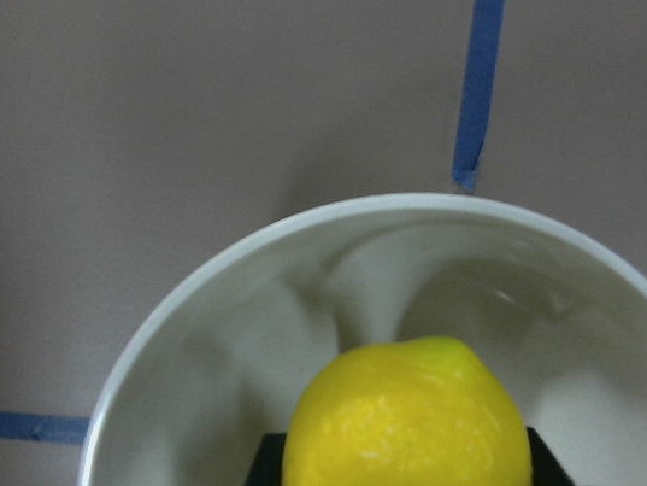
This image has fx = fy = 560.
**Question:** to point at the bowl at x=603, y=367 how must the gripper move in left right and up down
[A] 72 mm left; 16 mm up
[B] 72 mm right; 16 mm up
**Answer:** B

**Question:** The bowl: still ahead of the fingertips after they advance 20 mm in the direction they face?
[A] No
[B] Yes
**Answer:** B

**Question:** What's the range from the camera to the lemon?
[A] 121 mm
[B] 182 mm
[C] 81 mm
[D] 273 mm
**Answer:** A

